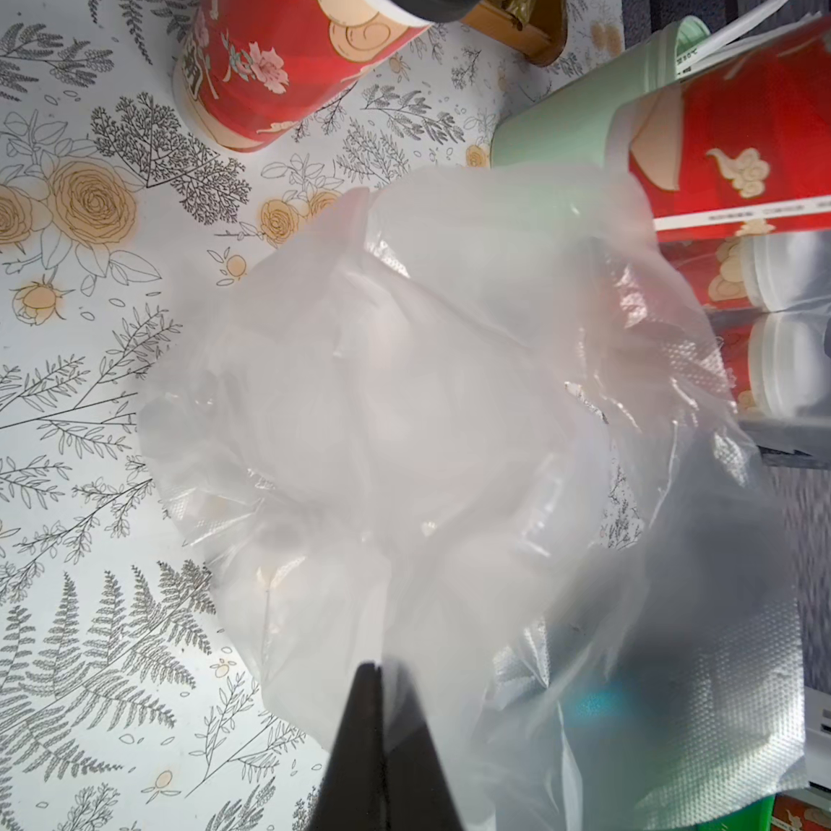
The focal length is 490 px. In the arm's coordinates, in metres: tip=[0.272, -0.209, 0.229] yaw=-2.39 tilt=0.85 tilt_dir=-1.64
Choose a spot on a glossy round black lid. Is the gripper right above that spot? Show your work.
Glossy round black lid: pixel (447, 4)
Where the gripper would land: (120, 532)
Gap right in the picture ≈ 0.057 m
Gap up in the picture ≈ 0.186 m
Picture right, in the arm's axes = (cos(yaw), sin(yaw)) = (cos(-2.39), sin(-2.39)) = (-0.731, -0.683)
Picture up, in the arm's axes = (-sin(yaw), cos(yaw)) = (0.683, -0.731)
Move = gap right · picture right + gap up · picture up = 0.057 · (-0.731, -0.683) + 0.186 · (0.683, -0.731) = (0.085, -0.175) m
Target = tip + move = (0.272, -0.209) + (0.085, -0.175) = (0.357, -0.384) m
Length of the move = √(0.085² + (-0.175)²) = 0.195 m
Lined up (within 0.02 m)? 0.195 ≥ 0.02, so no
